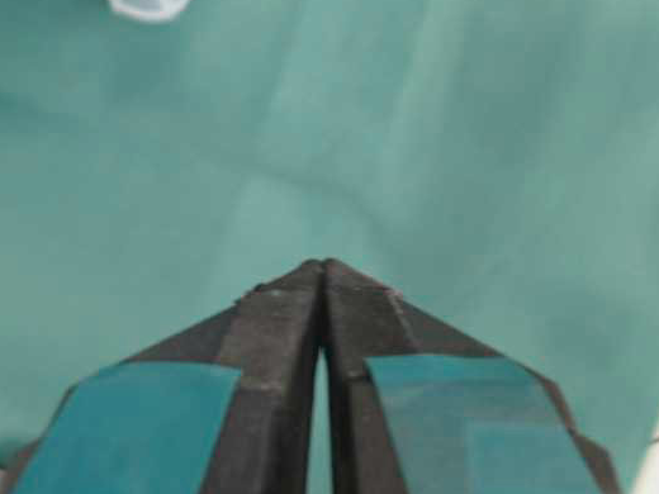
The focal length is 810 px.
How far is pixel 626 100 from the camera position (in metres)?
0.49

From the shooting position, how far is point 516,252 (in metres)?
0.47

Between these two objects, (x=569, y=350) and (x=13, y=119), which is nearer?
(x=13, y=119)

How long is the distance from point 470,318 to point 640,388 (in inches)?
4.88

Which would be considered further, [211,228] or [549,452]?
[211,228]

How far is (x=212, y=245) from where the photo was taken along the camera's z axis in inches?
16.80

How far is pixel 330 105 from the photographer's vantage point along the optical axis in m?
0.44

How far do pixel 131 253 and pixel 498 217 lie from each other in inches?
8.20

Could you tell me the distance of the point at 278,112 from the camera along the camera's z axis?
0.43 meters

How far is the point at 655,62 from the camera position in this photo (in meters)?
0.49

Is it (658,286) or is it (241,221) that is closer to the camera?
(241,221)

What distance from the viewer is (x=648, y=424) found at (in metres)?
0.50

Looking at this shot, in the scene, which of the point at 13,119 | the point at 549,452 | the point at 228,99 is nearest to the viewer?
the point at 549,452

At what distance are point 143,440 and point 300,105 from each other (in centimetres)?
37.2

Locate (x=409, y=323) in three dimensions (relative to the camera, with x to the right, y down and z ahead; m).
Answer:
(0.012, 0.011, 0.119)

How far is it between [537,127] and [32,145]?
280 millimetres

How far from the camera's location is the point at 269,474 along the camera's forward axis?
0.08m

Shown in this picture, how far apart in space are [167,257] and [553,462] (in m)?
0.36

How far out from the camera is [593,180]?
1.587 ft

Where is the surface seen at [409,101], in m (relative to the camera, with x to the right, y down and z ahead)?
(0.045, -0.081, 0.452)

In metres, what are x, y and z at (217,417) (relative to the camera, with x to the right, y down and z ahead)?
(-0.011, 0.017, 0.082)

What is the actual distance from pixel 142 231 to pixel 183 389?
34.1 centimetres

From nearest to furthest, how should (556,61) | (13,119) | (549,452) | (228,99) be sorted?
(549,452)
(13,119)
(228,99)
(556,61)
